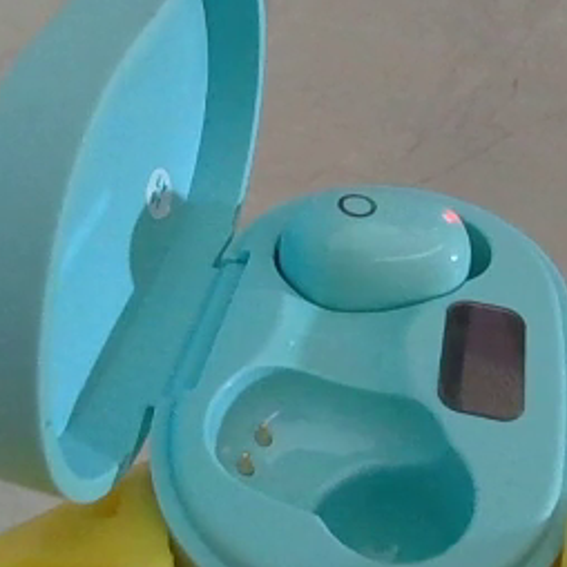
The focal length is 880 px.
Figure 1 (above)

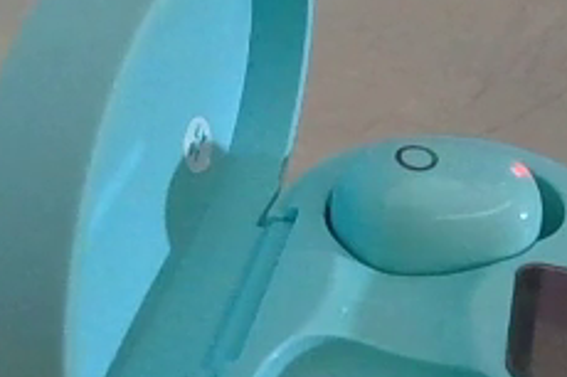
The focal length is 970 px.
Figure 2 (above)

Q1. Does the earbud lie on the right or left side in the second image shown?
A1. right

